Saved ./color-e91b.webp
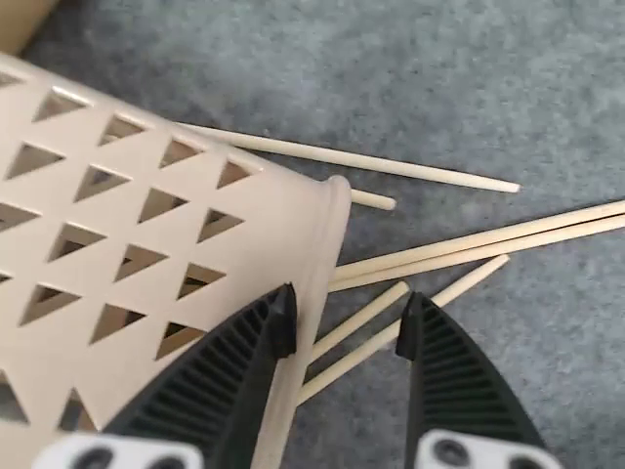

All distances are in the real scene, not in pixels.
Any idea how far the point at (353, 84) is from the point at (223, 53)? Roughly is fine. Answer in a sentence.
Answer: They're about 5 cm apart.
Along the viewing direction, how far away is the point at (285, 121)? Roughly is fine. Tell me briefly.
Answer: Approximately 18 cm.
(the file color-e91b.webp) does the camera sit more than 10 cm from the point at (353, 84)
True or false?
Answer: True
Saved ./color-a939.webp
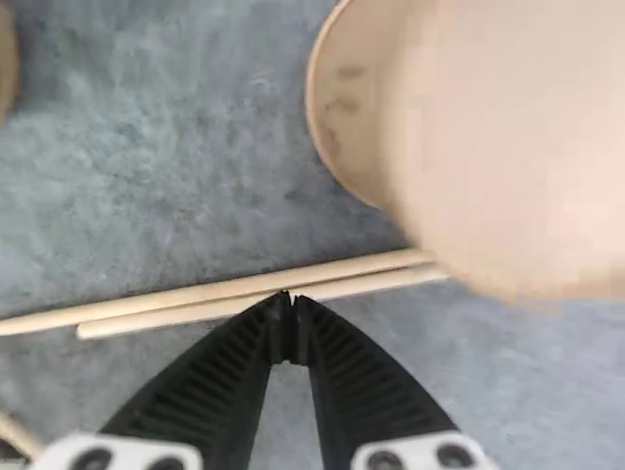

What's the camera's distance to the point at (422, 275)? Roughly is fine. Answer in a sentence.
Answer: It's about 16 cm away.
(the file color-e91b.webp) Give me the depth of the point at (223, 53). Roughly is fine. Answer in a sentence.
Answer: The camera is 18 cm from the point at (223, 53).
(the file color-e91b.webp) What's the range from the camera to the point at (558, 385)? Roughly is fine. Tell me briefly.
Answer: 19 cm from the camera.
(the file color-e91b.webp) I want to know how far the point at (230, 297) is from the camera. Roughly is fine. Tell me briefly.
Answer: Estimated at 15 cm.
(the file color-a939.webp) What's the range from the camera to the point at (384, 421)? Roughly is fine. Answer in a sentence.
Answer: That's 8 cm.
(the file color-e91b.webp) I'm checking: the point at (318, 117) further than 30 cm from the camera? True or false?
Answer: False
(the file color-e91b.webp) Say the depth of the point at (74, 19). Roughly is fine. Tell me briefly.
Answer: Looks like 18 cm.
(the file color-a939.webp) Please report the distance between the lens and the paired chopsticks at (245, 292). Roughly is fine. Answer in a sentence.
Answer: I'd say 16 cm.
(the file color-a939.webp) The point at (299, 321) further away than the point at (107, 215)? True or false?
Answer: False
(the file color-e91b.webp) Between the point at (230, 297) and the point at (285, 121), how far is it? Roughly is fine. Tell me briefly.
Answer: Around 8 cm.
